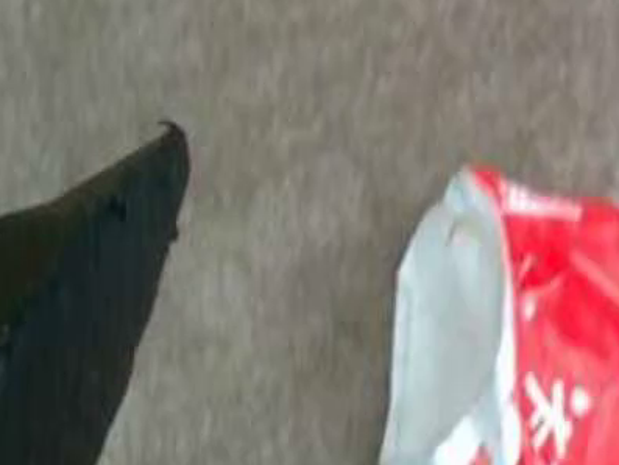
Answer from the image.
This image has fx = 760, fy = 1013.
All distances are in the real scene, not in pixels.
spatial distance point (307, 439) to point (279, 284) = 0.051 m
spatial distance point (5, 64) to point (329, 119) = 0.144 m
spatial distance point (353, 70) to point (281, 128) = 0.042 m
point (329, 119) range from camera = 0.357 m
point (5, 64) distance to camera = 0.360 m
depth to point (281, 128) = 0.354 m
measured depth of point (279, 284) = 0.329 m
point (354, 267) depth from viewpoint = 0.332 m
